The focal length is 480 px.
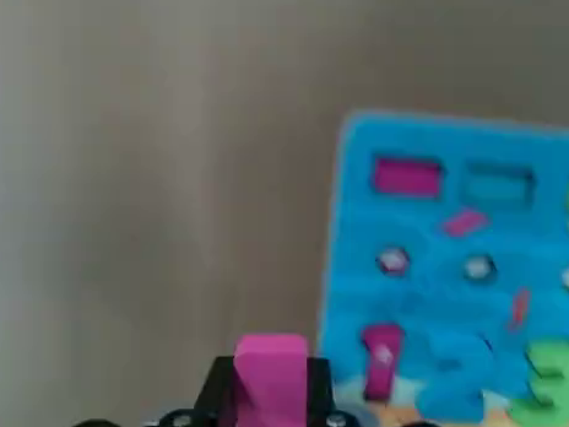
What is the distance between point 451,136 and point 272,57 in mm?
69

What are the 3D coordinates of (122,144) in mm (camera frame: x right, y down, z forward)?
(-62, -26, 185)

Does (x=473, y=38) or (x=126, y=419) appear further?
(x=126, y=419)

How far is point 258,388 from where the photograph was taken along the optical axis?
0.141 m

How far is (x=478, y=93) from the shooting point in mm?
167

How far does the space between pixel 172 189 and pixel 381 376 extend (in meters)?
0.114

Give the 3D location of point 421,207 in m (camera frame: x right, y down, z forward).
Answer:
(0.051, -0.002, 0.174)

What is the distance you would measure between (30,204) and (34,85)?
0.155 feet

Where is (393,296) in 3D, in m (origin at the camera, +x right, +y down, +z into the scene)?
(0.043, 0.032, 0.184)

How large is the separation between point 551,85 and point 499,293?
78mm

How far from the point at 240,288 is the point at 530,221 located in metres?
0.115

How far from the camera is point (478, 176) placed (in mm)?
171

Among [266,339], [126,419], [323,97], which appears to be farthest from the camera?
[126,419]

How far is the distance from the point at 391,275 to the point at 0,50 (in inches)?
6.64

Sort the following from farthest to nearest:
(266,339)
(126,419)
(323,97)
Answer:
1. (126,419)
2. (323,97)
3. (266,339)

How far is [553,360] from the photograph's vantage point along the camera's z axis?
180 mm

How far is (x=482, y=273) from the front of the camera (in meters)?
0.180

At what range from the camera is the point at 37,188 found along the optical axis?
19.3 cm

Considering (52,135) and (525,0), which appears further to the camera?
(52,135)

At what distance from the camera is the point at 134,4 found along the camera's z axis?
170mm

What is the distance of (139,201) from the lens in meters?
0.191

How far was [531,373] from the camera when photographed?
0.185 meters
